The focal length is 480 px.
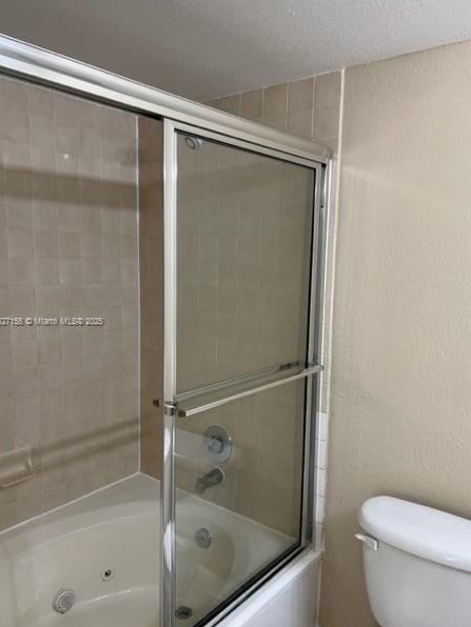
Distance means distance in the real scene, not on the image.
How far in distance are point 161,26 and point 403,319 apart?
1.12 metres

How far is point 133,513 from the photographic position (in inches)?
82.0

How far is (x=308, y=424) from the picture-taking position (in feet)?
5.78

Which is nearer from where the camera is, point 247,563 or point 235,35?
point 235,35

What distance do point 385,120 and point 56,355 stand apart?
1543 millimetres

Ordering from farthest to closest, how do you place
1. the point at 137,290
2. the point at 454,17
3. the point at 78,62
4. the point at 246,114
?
1. the point at 137,290
2. the point at 246,114
3. the point at 454,17
4. the point at 78,62

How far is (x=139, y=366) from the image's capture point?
93.0 inches

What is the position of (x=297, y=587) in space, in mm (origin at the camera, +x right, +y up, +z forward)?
(219, -969, 1662)

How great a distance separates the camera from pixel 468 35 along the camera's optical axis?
1320 millimetres

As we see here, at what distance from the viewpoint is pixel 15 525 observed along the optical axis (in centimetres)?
193

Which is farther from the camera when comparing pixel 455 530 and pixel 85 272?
pixel 85 272

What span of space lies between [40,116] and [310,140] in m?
1.06

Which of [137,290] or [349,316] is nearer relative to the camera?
[349,316]

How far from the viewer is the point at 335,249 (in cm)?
167

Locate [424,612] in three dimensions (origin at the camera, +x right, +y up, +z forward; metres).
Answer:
(0.53, -0.84, 1.31)

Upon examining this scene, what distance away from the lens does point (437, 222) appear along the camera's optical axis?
145 centimetres

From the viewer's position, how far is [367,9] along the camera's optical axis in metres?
1.19

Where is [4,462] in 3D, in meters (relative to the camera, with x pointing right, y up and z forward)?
(-0.91, -0.59, 1.86)

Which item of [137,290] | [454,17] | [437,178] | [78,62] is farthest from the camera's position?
[137,290]

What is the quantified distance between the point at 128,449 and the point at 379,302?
4.80ft

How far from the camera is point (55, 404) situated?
202cm

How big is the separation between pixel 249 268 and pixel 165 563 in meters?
0.90

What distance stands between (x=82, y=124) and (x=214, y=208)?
3.31ft
